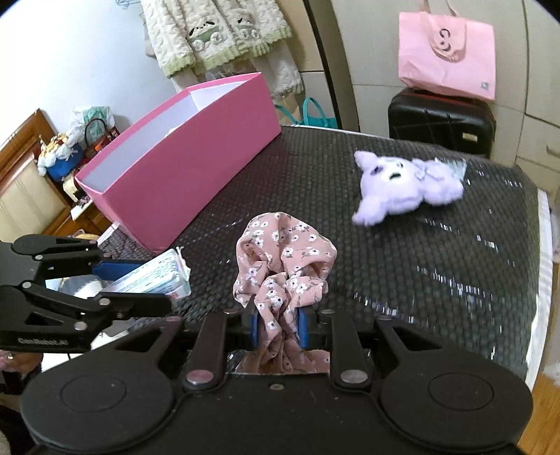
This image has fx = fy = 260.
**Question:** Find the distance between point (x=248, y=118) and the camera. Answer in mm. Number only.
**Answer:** 340

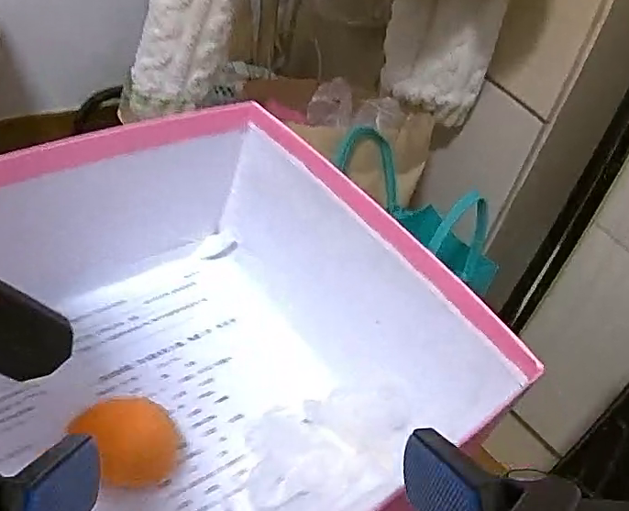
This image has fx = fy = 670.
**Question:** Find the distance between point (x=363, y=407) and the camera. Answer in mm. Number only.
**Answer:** 318

